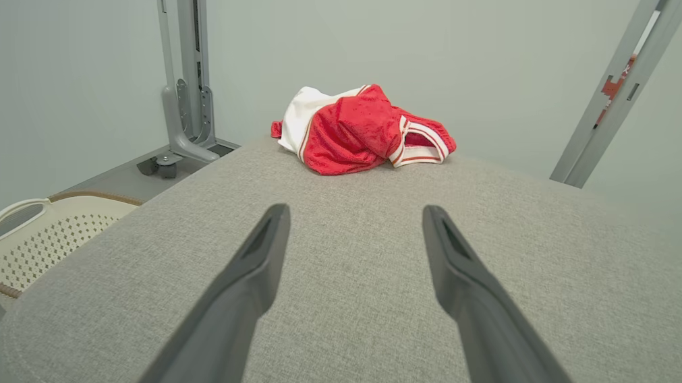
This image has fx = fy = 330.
Checking: how far is pixel (x=64, y=200) from my camera right now, in inches? Leave out the unit.
24.2

I'm trying to figure out if pixel (x=243, y=102) or pixel (x=672, y=134) is closer to the camera. Which?
pixel (x=672, y=134)

which of pixel (x=568, y=11) and pixel (x=539, y=191) does the camera see from farther away
pixel (x=568, y=11)

Report the point-to-point distance between pixel (x=519, y=82) and pixel (x=539, y=191). [inches] Leave out the unit.
15.1

Guess how far pixel (x=655, y=226) is from the lens. [inches] Leave out the unit.
15.1

